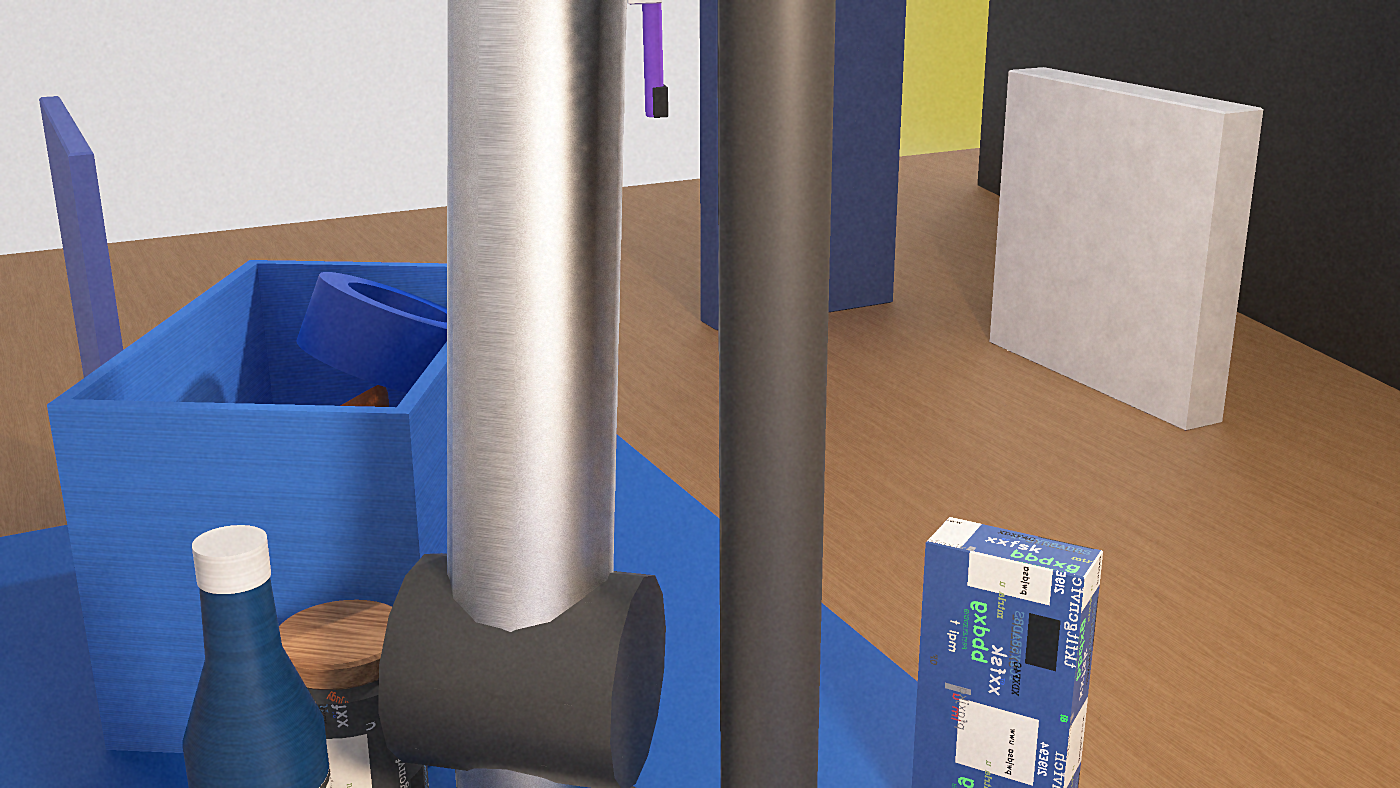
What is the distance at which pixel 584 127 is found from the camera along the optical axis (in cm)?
61.8

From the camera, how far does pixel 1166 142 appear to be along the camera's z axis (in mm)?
3212

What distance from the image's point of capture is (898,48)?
13.104 ft

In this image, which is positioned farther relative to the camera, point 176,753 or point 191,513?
point 176,753

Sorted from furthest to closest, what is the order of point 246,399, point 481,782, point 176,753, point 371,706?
point 246,399
point 176,753
point 371,706
point 481,782

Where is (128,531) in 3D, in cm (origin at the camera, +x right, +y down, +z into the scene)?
(-31.9, 7.7, 81.0)

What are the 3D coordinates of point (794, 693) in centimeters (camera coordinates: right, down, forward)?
(3.7, 11.6, 56.3)

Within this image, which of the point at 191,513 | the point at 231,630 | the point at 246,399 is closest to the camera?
the point at 231,630

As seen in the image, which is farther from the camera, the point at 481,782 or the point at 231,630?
the point at 481,782

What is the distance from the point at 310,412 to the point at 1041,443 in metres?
2.651

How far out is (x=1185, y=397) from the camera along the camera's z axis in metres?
3.286

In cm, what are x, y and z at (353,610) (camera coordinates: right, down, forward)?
(-18.7, 11.7, 78.4)

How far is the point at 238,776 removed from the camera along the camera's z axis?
0.610 m

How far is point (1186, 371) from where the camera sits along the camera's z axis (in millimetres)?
3270

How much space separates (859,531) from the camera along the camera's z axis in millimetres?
2822

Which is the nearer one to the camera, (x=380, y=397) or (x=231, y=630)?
(x=231, y=630)

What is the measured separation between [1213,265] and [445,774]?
2709 mm

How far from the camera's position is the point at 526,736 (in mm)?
648

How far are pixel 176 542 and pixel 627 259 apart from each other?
3949mm

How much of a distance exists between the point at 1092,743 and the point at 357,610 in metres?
1.616

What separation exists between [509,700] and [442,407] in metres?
0.244

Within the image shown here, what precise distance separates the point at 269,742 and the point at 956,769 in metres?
0.362

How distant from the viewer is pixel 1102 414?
340.7 centimetres
